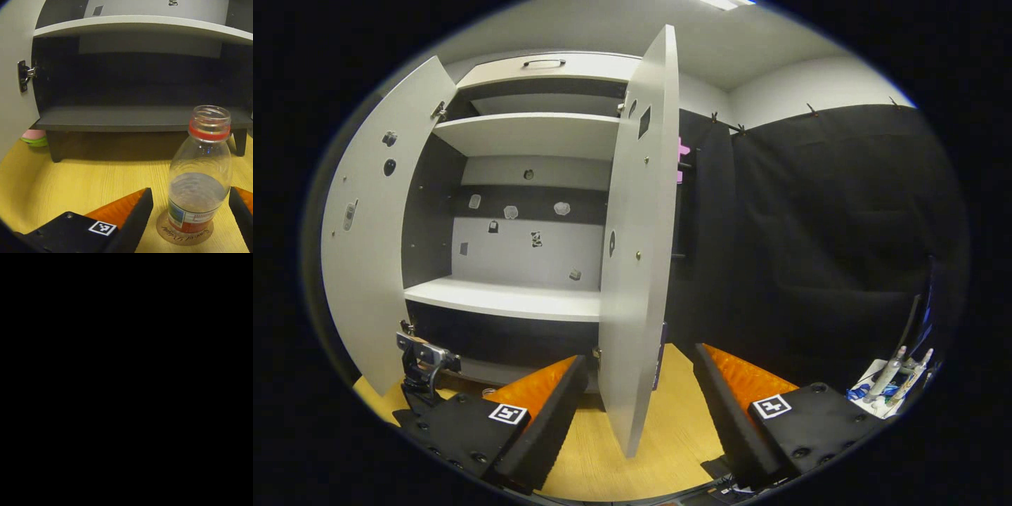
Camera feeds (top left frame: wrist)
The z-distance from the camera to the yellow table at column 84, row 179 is 31.4 cm.
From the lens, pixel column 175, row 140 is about 38.6 cm away.
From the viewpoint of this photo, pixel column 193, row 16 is 36.2 cm away.
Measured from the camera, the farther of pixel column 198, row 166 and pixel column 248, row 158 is pixel column 248, row 158.
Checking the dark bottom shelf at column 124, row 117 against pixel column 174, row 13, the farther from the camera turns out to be pixel column 174, row 13.
